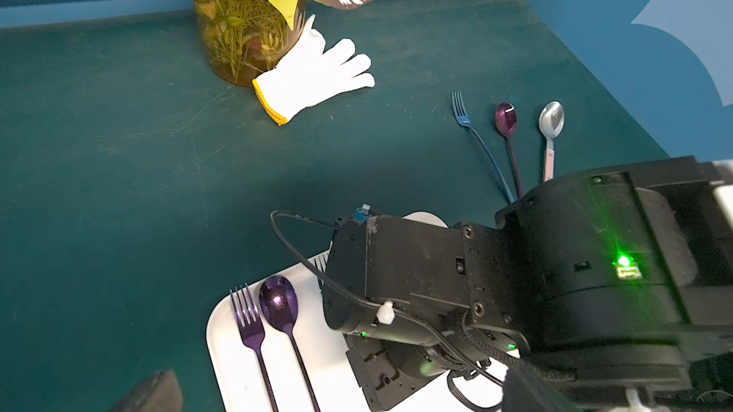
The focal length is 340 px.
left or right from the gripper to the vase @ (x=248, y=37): left
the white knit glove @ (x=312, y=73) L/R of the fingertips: left
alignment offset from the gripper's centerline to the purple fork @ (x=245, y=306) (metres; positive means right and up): -0.098, -0.176
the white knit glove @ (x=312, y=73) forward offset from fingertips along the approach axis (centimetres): 44.4
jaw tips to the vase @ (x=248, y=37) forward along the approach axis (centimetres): 39.7
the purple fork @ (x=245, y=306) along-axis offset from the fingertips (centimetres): 19.2
